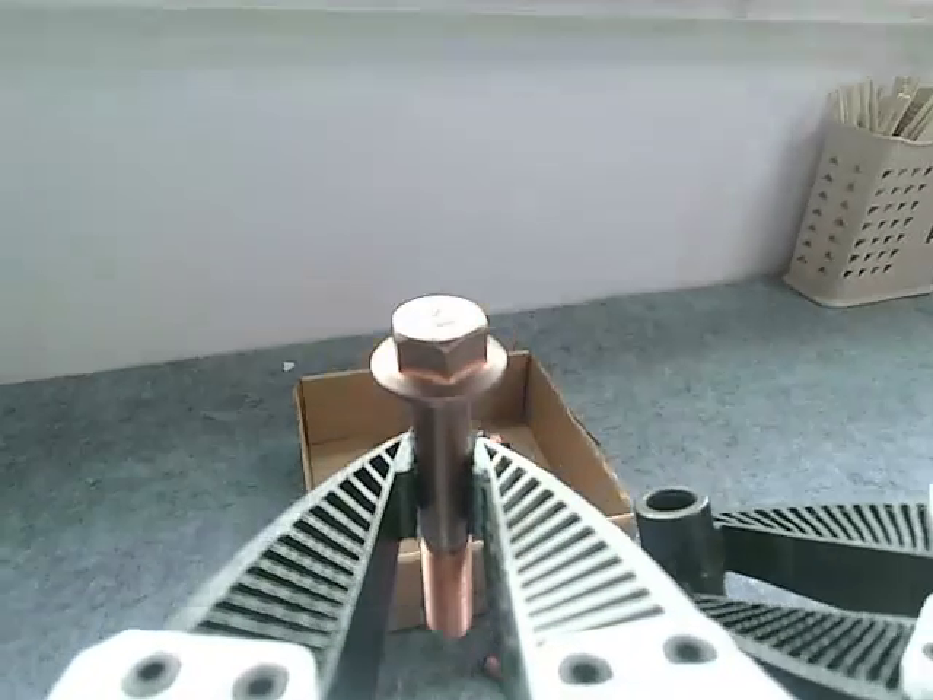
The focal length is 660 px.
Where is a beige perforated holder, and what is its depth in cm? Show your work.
Location: (866, 213)
Endpoints: (853, 305), (890, 137)
Apparent size = √((890 - 853)² + (305 - 137)²) = 172 px
Physical size ≈ 16.0 cm
Depth = focal length × physical size / apparent size = 660 × 16.0 / 172 = 61.4 cm
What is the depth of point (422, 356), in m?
0.101
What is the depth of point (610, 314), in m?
0.593
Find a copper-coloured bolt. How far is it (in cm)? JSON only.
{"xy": [438, 347], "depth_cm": 9.8}
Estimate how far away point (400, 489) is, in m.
0.116
